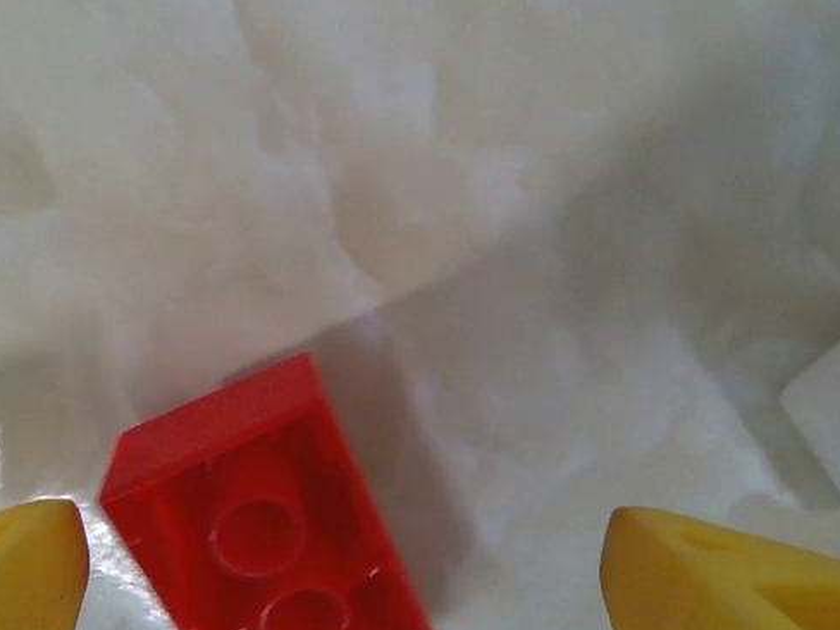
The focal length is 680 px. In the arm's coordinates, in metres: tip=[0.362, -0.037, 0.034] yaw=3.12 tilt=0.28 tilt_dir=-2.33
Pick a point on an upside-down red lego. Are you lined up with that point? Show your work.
Upside-down red lego: at (272, 562)
Where the gripper would land: (335, 514)
Offset right in the picture ≈ -0.010 m
Offset up in the picture ≈ -0.003 m
Picture right, in the arm's axes = (cos(yaw), sin(yaw)) = (cos(3.12), sin(3.12)) = (-1.000, 0.022)
Picture up, in the arm's axes = (-sin(yaw), cos(yaw)) = (-0.022, -1.000)
Move = offset right × picture right + offset up × picture up = -0.010 × (-1.000, 0.022) + (-0.003) × (-0.022, -1.000) = (0.010, 0.003) m
New position = tip + move = (0.362, -0.037) + (0.010, 0.003) = (0.372, -0.034) m
Length of the move = √(0.010² + 0.003²) = 0.010 m
Lined up (within 0.02 m)? 0.010 < 0.02, so yes
